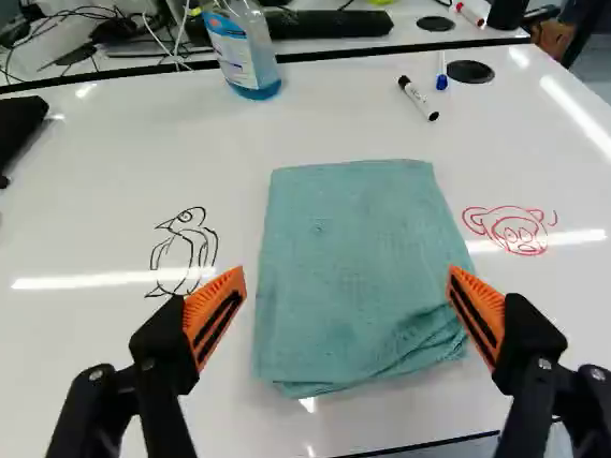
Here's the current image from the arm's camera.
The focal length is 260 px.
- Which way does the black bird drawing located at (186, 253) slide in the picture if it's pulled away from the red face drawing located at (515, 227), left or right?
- left
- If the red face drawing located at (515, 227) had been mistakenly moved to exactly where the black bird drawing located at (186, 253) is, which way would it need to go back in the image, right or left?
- right
